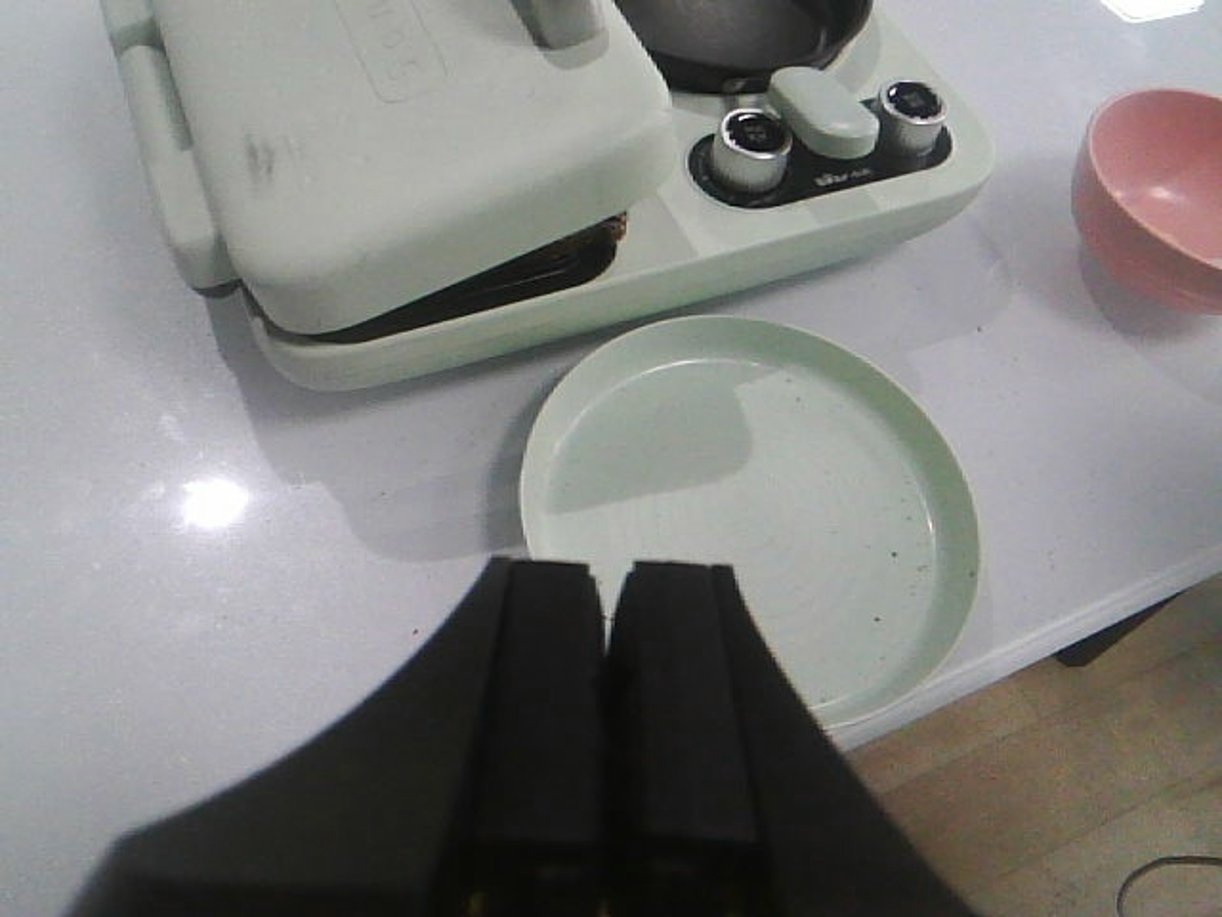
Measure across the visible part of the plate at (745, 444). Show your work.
Actual size ≈ 18.5 cm
Edges: (557, 387), (969, 609)
Size in pixels = √((969 - 557)² + (609 - 387)²) = 468 px
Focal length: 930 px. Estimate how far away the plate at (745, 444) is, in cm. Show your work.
Depth = focal length · actual size / size in pixels = 930 · 18.5 / 468 = 36.8 cm
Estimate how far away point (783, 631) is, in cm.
36.2
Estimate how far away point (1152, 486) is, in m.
0.424
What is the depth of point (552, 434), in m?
0.391
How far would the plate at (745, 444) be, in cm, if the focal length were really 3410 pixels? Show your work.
Depth = focal length · actual size / size in pixels = 3410 · 18.5 / 468 = 134.8 cm
